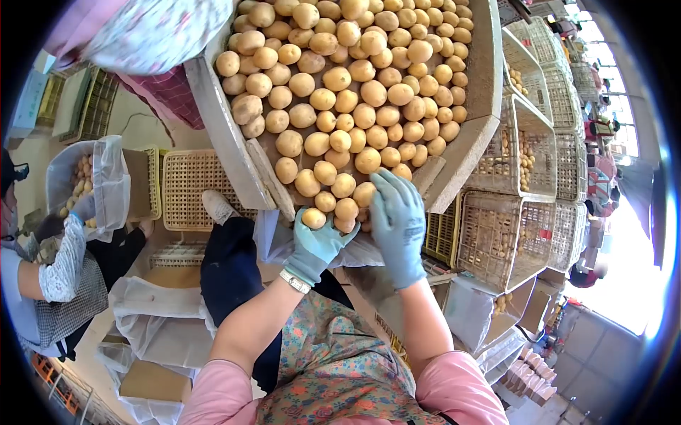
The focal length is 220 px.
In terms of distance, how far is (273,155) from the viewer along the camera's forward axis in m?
0.385

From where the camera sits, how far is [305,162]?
42.4 centimetres

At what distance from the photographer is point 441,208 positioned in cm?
38.9

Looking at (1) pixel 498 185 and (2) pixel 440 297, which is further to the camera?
(2) pixel 440 297

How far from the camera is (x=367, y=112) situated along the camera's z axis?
362 mm

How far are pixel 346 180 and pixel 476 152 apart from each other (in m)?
0.279

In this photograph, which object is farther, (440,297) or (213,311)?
(440,297)

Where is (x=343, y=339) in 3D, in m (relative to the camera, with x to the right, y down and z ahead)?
(0.028, 0.332, 0.533)

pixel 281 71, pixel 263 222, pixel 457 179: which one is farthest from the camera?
pixel 263 222

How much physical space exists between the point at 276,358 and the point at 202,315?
287mm

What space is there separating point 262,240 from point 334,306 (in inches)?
16.66

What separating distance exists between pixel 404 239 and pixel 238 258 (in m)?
0.357

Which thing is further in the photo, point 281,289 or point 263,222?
point 263,222

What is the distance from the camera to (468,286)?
0.732 meters

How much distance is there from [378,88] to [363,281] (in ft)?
2.751

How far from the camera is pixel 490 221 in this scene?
68.9 cm

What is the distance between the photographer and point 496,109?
339 millimetres

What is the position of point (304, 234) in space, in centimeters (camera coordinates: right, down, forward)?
(-5.5, 3.3, 42.8)

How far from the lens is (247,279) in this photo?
0.424 meters

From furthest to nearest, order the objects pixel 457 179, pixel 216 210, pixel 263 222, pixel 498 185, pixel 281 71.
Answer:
pixel 216 210, pixel 498 185, pixel 263 222, pixel 457 179, pixel 281 71

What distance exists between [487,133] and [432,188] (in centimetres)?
18.0

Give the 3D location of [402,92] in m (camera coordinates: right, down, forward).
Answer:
(0.125, -0.225, 0.335)

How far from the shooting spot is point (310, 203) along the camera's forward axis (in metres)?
0.457
